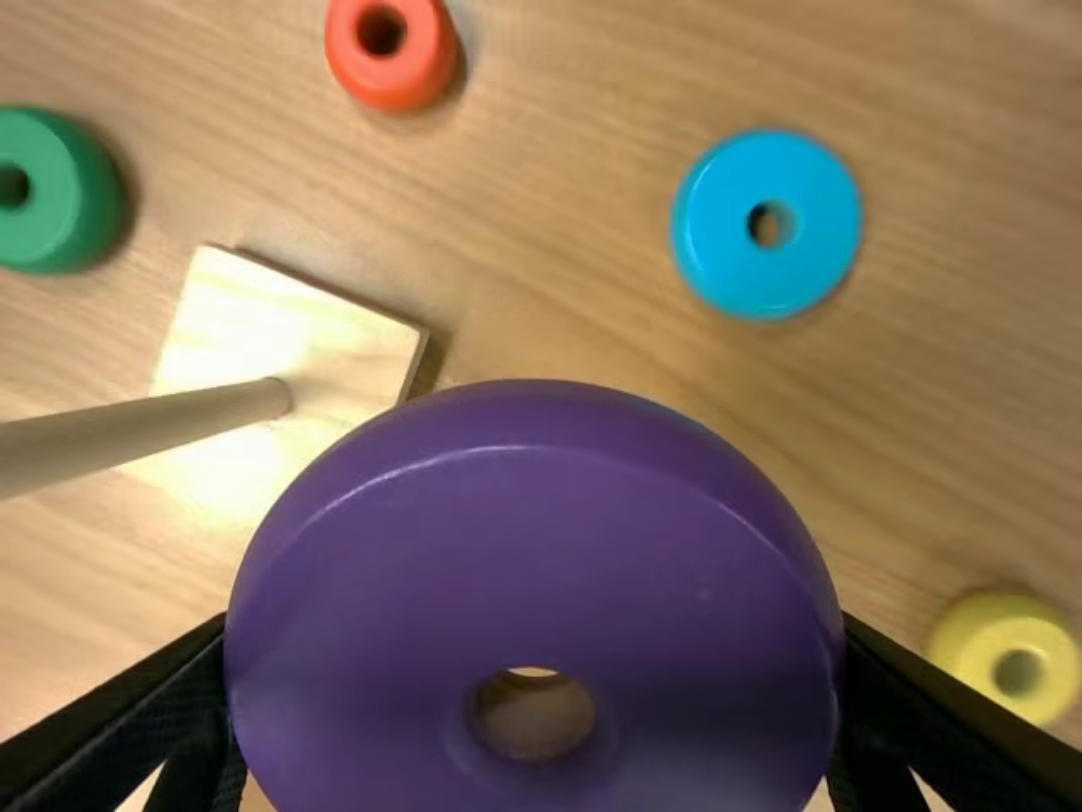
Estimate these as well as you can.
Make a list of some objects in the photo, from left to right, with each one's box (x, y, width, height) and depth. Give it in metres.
1. green ring: [0, 108, 127, 166]; 0.225 m
2. red ring: [325, 0, 133, 112]; 0.230 m
3. blue ring: [671, 129, 191, 191]; 0.213 m
4. yellow ring: [928, 594, 154, 132]; 0.236 m

